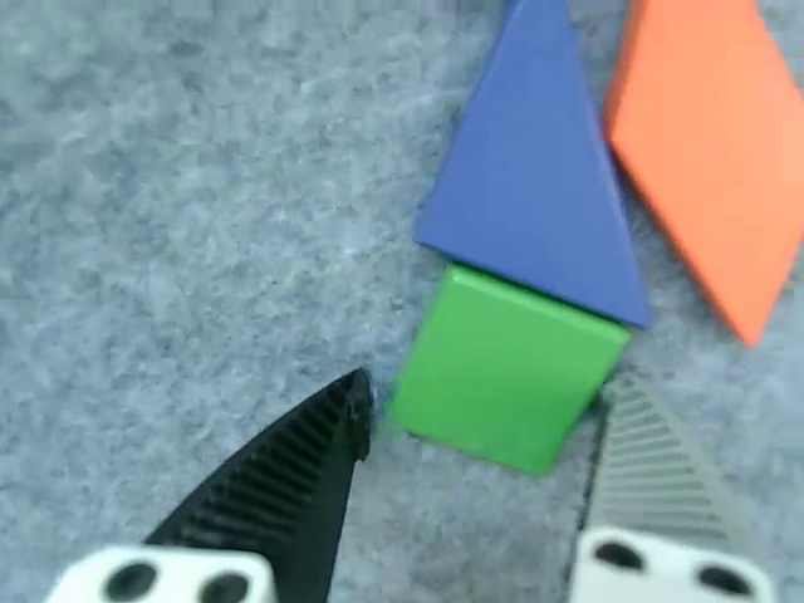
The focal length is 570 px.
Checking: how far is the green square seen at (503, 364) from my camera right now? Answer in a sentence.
The green square seen at (503, 364) has a depth from the camera of 10.0 centimeters.
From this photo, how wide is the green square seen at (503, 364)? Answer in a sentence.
The green square seen at (503, 364) measures 3.3 centimeters across.
